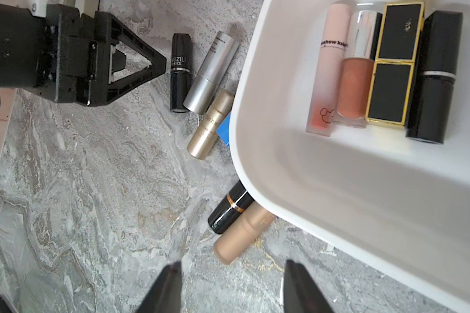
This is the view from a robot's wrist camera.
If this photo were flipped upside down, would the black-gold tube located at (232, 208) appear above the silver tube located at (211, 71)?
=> Yes
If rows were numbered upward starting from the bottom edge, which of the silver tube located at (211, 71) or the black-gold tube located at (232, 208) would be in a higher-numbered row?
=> The silver tube
